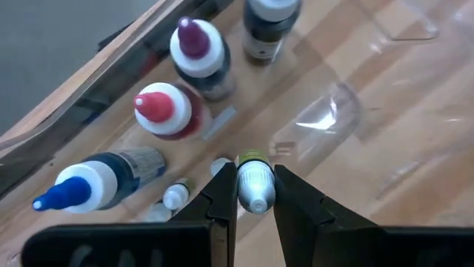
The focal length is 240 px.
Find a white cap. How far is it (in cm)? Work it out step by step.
Pixel: (168, 127)
Endpoints: (163, 83), (163, 134)
Apparent size = 134 - 83 = 51 px
Real size ~ 2.6 cm
Depth = focal length * real size / apparent size = 240 * 2.6 / 51 = 12.2 cm
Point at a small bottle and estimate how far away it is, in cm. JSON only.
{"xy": [94, 184], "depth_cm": 12.5}
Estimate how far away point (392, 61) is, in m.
0.220
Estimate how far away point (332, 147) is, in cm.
22.2
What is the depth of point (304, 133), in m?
0.222
